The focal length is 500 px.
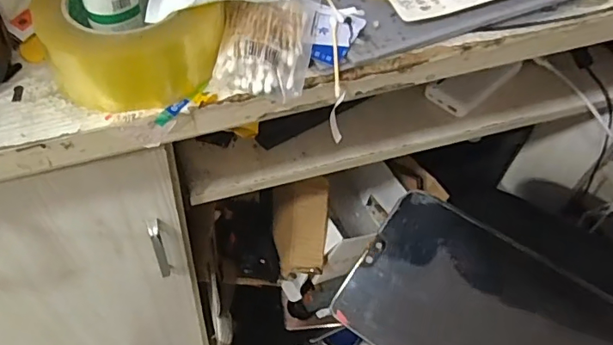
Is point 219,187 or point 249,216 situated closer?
point 219,187

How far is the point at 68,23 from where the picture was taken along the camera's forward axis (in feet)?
0.946

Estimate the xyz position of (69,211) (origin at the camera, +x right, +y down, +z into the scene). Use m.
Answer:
(-0.217, 0.035, 0.424)

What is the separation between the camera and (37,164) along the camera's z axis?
30.3 centimetres

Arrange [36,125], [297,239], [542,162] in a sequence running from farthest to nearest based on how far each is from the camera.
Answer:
[542,162]
[297,239]
[36,125]

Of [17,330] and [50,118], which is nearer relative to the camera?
[50,118]

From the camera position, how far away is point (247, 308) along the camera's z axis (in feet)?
2.575

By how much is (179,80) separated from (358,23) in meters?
0.137

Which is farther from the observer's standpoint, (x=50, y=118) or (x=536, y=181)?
(x=536, y=181)

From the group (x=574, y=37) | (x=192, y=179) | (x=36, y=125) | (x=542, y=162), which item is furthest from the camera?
(x=542, y=162)

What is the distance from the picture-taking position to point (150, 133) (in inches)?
12.59

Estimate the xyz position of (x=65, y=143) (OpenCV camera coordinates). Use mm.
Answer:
(-154, -19, 299)

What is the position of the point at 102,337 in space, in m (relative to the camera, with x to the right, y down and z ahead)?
(-0.281, 0.228, 0.642)

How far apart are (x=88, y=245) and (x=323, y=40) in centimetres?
30.5

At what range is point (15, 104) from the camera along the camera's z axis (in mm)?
308

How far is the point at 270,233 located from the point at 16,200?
1.481 feet

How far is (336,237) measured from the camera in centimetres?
72.2

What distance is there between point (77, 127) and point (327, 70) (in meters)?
0.169

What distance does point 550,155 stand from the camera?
86.1cm

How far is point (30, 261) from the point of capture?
460 mm

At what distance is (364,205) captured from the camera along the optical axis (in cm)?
91.8

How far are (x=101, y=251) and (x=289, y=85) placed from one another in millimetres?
288

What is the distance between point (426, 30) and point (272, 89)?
0.412 ft
